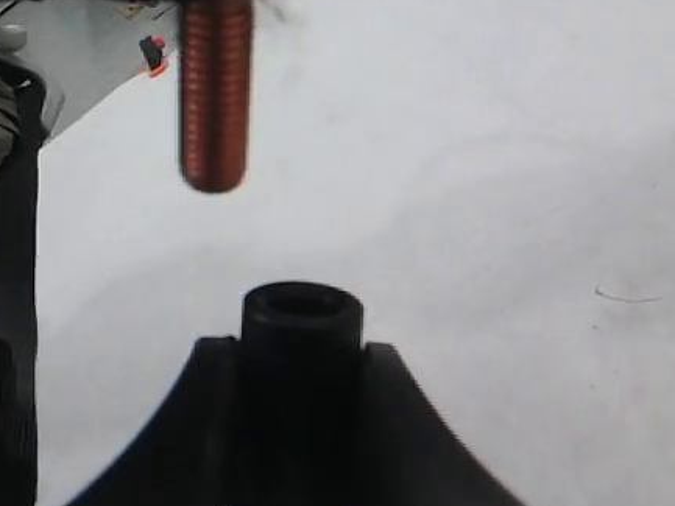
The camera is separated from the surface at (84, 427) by 395 mm.
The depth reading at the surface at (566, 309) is 287 mm.
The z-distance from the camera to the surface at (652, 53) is 341 mm.
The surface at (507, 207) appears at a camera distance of 332 mm.
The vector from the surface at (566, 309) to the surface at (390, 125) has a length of 162 mm.
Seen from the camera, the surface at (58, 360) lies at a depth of 444 mm.
